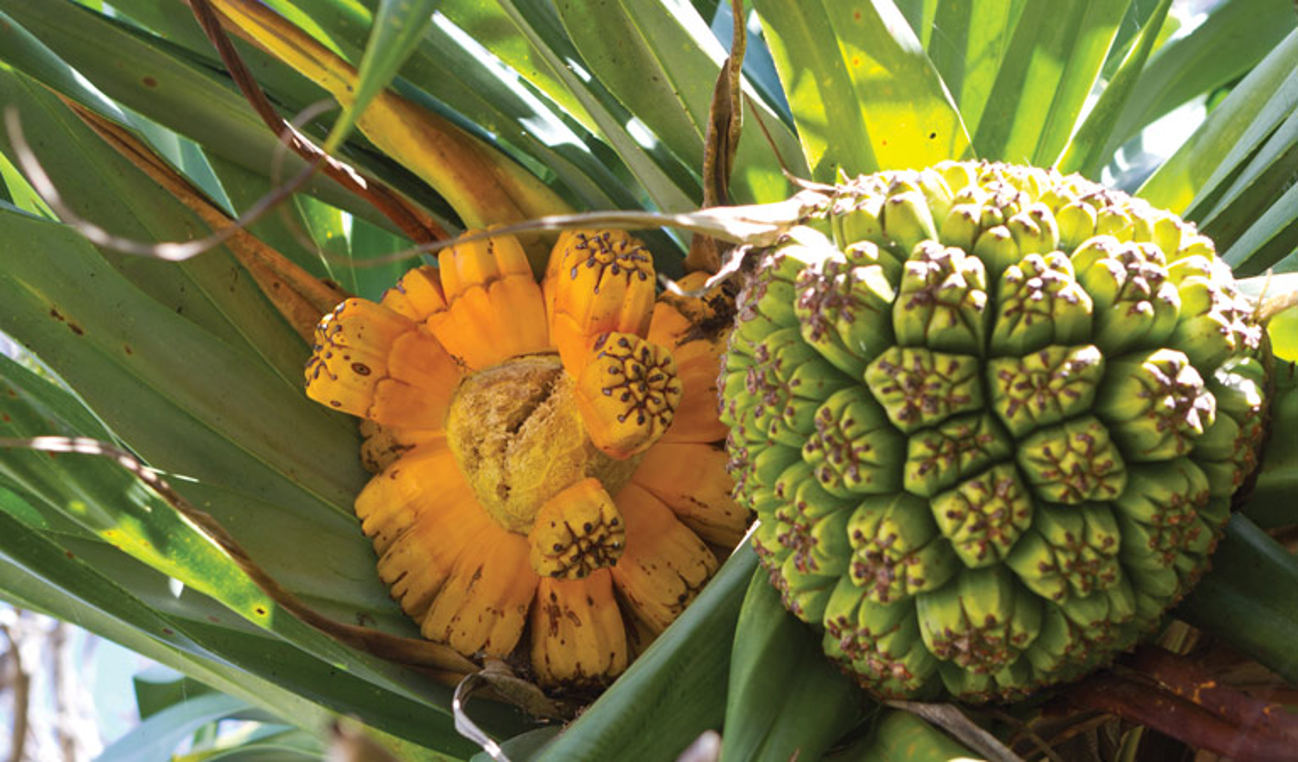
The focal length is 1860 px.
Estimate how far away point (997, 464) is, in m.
0.535
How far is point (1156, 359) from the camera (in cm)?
53.1
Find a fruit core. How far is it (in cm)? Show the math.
Location: (525, 439)
Endpoints: (474, 373), (564, 488)
Apparent span = √((564 − 474)² + (488 − 373)²) = 146 px
True span ≈ 5.0 cm
Depth = focal length × true span / apparent span = 1860 × 5.0 / 146 = 63.7 cm
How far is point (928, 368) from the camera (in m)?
0.533
